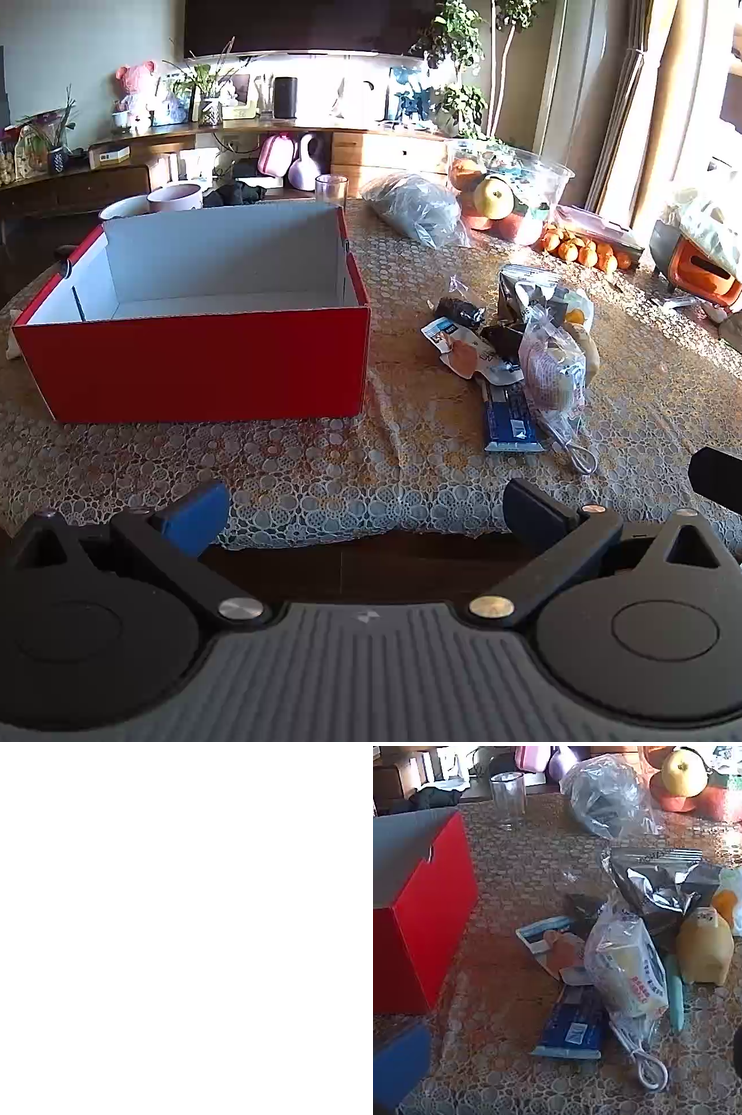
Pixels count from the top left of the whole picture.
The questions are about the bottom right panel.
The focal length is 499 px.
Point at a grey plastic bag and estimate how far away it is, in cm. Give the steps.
Pixel: (606, 797)
Opposite edges: (570, 811), (642, 789)
Span in the image = √((642 − 570)² + (811 − 789)²) = 75 px
Physical span ≈ 10.5 cm
Depth = focal length × physical span / span in the image = 499 × 10.5 / 75 = 69.9 cm
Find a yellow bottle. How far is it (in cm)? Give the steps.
Pixel: (706, 947)
Opposite edges: (699, 984), (710, 906)
Span in the image = √((710 − 699)² + (984 − 906)²) = 79 px
Physical span ≈ 6.7 cm
Depth = focal length × physical span / span in the image = 499 × 6.7 / 79 = 42.3 cm
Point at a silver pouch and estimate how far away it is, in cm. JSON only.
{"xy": [653, 887], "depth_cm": 45.8}
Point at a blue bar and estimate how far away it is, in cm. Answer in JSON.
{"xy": [573, 1030], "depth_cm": 35.9}
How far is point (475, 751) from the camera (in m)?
2.133
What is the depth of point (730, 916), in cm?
44.9
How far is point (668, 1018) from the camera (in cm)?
37.9
